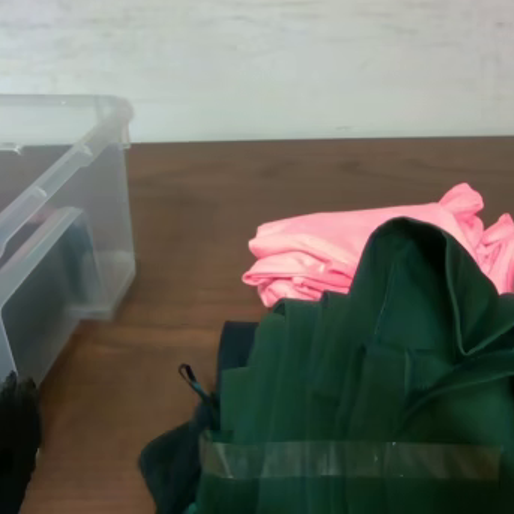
Suppose two grippers wait at opposite side edges of the image. Which one, right or left, has the shorter reach to the green garment at (382, 363)?
A: right
B: left
A
Which side, right or left, should the arm veer to avoid clipping the green garment at (382, 363)?
A: left
B: right
A
Suppose the picture is rotated 270 degrees counterclockwise. Is the container at (6, 159) then in the bottom or top half?
A: bottom
B: top
B
